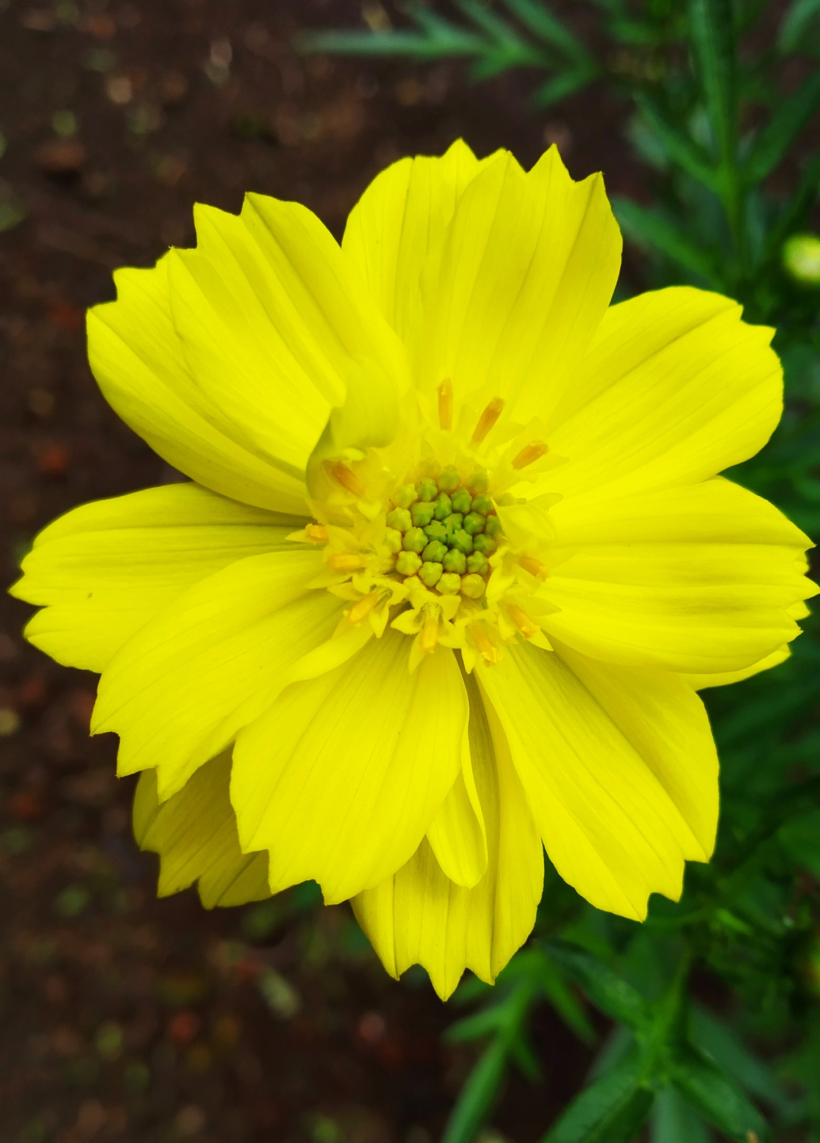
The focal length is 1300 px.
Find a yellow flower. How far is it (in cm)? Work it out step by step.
Position in the image: (425, 555)
Opposite edges: (397, 971), (460, 143)
Size in pixels = √((460 − 397)² + (971 − 143)²) = 830 px
True size ≈ 6.0 cm
Distance from the camera = focal length × true size / size in pixels = 1300 × 6.0 / 830 = 9.4 cm
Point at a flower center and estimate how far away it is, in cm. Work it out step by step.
Position in the image: (438, 532)
Opposite edges: (408, 416), (486, 661)
Size in pixels = √((486 − 408)² + (661 − 416)²) = 257 px
True size ≈ 1.9 cm
Distance from the camera = focal length × true size / size in pixels = 1300 × 1.9 / 257 = 9.6 cm
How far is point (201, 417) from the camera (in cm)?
9.3
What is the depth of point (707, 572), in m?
0.092
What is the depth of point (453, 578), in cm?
9.5
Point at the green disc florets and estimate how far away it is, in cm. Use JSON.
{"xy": [445, 531], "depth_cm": 9.5}
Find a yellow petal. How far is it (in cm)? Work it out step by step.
Position in the image: (451, 906)
Opposite edges: (430, 977), (503, 733)
Size in pixels = √((503 − 430)² + (977 − 733)²) = 255 px
True size ≈ 1.9 cm
Distance from the camera = focal length × true size / size in pixels = 1300 × 1.9 / 255 = 9.7 cm
